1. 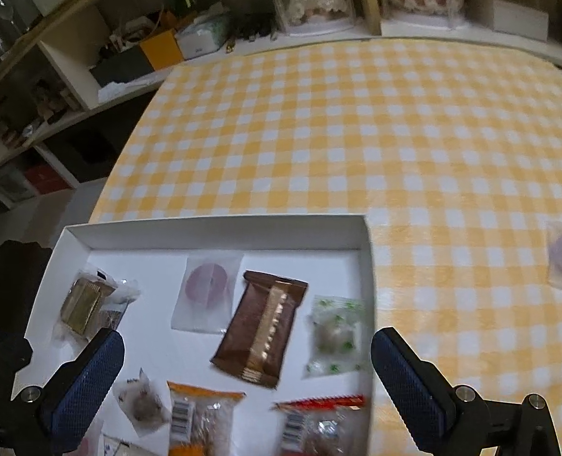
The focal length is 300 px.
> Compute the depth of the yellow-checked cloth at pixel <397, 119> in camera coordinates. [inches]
12.9 inches
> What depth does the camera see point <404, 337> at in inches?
8.4 inches
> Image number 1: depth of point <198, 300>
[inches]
10.0 inches
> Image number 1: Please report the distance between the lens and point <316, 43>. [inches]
17.8 inches
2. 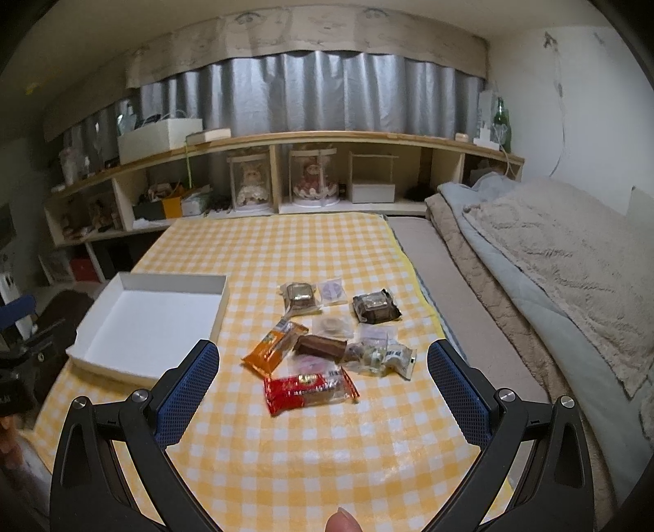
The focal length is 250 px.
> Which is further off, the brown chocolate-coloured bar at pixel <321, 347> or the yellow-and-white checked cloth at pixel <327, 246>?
the yellow-and-white checked cloth
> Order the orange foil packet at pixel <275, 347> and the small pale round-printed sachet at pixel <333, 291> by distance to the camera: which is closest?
the orange foil packet
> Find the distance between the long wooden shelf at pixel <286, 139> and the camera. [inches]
28.8 inches
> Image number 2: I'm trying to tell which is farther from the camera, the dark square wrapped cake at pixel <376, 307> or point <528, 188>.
point <528, 188>
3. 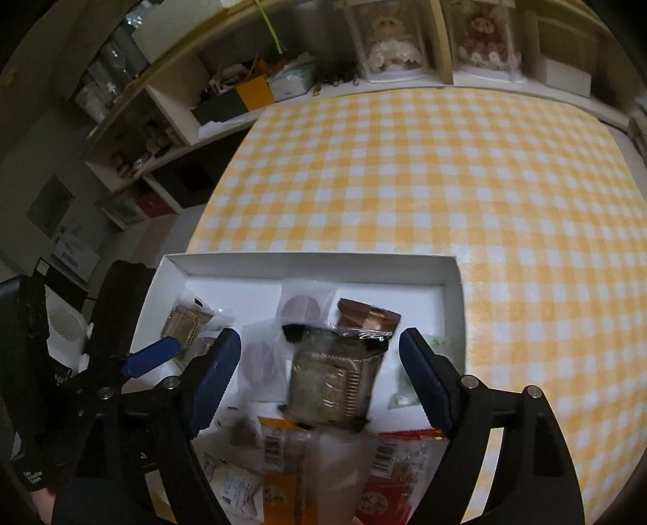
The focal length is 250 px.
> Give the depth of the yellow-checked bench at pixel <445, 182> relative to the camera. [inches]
10.1 inches
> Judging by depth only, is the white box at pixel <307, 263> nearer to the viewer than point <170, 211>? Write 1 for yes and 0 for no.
1
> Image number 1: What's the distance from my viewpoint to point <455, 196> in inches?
10.4 inches
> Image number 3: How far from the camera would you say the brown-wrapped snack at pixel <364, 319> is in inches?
8.0 inches
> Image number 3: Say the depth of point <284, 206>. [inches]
12.3 inches
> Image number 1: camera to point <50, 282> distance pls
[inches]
9.8 inches
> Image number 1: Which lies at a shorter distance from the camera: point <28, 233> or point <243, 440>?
point <243, 440>
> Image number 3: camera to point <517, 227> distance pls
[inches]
8.0 inches
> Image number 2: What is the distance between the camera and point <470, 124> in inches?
37.6 inches
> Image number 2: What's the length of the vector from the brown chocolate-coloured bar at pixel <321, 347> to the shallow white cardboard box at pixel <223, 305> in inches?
8.7 inches
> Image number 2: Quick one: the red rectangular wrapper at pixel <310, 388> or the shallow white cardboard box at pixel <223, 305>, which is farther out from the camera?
the shallow white cardboard box
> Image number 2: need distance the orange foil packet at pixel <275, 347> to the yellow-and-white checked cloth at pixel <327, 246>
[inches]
14.5 inches
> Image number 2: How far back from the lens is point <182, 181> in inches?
40.0 inches
